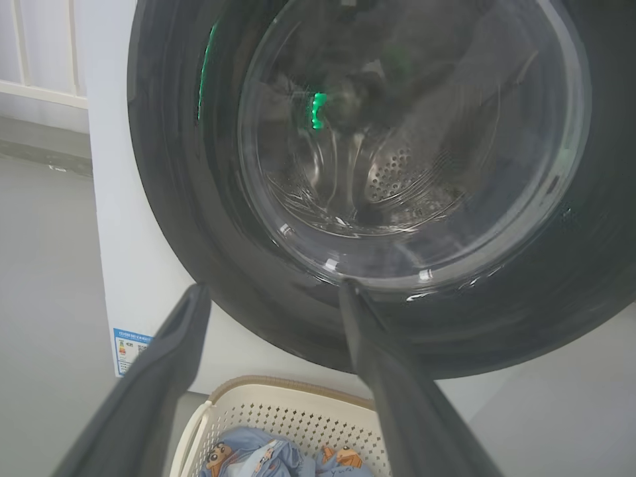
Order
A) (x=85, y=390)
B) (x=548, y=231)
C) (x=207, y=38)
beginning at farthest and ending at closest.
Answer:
(x=85, y=390)
(x=548, y=231)
(x=207, y=38)

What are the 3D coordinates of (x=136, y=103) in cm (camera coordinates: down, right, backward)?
(-11.5, -15.3, -25.6)

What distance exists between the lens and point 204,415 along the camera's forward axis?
1.200 ft

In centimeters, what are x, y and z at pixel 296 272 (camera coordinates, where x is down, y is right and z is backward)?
(3.8, -2.4, -36.1)

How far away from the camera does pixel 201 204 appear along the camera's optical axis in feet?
1.02

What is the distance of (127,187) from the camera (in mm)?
321

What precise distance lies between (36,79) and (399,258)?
1344 millimetres

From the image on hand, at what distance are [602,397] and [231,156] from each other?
974mm

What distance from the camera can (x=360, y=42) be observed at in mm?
283

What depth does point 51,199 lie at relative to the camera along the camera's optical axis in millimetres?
858

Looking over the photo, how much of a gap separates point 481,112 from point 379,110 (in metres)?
0.09

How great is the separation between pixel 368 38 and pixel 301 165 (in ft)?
0.43

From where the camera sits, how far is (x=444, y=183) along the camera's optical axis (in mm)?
357

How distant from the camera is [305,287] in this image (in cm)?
36.4

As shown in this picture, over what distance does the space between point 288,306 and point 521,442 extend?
0.55m

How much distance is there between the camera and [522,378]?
759mm

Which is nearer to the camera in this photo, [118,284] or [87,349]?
[118,284]

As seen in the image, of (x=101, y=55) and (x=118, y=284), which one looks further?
(x=118, y=284)

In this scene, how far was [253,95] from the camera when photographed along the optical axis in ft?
0.95

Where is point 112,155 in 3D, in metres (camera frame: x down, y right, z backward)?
(-0.083, -0.205, -0.303)

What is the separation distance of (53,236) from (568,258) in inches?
39.05

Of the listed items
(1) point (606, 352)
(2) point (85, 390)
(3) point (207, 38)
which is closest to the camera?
(3) point (207, 38)

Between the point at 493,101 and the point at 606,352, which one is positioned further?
the point at 606,352
